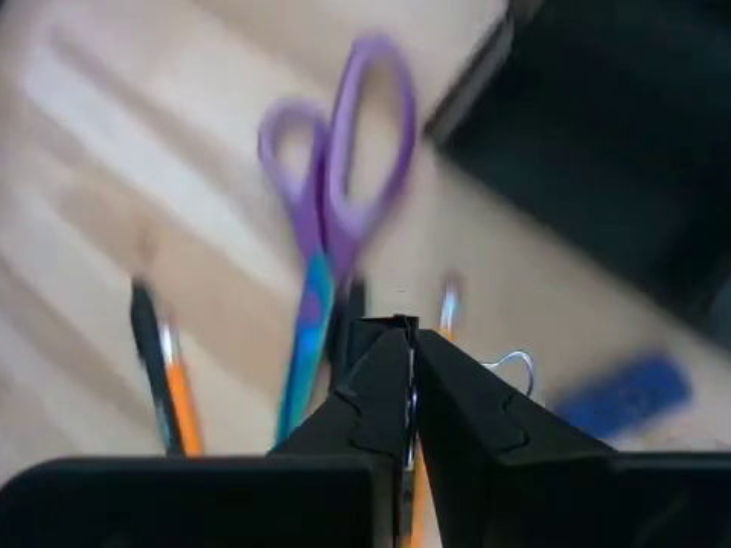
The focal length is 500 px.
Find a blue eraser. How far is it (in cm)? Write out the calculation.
Pixel: (646, 388)
Edges: (609, 376), (636, 427)
Size in the image = sqrt((636 - 609)**2 + (427 - 376)**2) = 58 px
Actual size ~ 2.1 cm
Depth = focal length * actual size / size in the image = 500 * 2.1 / 58 = 18.1 cm
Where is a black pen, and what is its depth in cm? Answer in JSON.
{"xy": [146, 328], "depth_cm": 24.9}
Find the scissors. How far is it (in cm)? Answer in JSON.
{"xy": [335, 223], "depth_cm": 21.5}
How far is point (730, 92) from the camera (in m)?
0.17
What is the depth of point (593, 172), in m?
0.18
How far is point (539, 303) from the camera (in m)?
0.20
